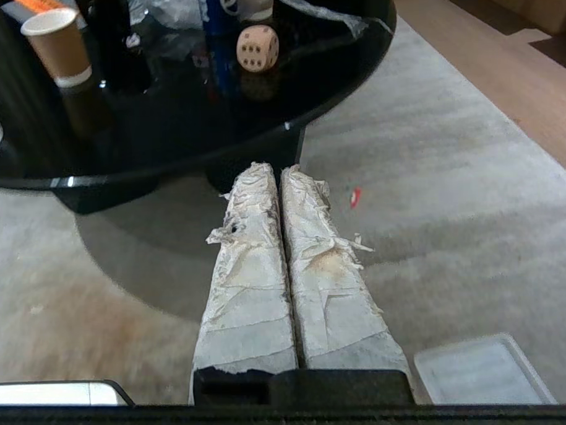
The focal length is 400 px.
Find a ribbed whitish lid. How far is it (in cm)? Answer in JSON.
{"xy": [482, 370], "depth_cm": 68.1}
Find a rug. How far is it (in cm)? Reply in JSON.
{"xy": [463, 183], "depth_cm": 96.6}
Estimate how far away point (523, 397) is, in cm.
63.5
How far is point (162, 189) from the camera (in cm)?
106.7
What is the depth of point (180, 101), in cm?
57.8
